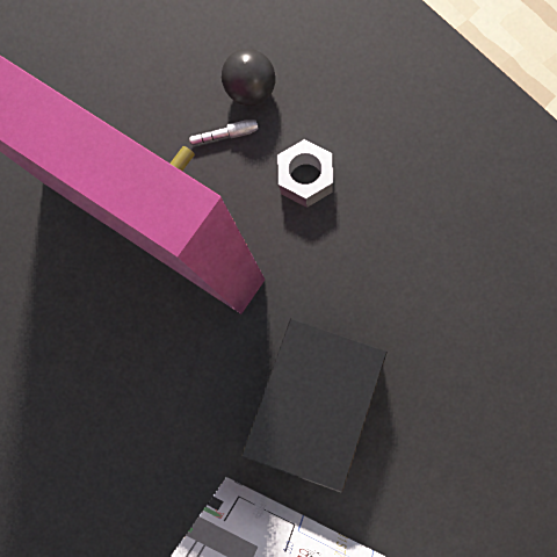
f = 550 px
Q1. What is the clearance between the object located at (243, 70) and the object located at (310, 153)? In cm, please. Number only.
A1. 4.4

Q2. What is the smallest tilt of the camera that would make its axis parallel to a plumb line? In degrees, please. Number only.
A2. 12

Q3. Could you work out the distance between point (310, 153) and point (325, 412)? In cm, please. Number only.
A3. 18.1

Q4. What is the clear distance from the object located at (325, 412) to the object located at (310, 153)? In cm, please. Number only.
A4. 8.8

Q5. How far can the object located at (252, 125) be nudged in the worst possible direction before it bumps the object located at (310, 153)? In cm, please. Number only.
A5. 3.2

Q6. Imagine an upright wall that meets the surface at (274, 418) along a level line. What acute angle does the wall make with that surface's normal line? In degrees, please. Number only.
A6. 0

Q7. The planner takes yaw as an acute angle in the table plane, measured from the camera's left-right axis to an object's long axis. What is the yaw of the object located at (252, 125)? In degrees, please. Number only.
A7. 14

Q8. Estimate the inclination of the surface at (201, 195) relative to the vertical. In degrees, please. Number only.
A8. 90

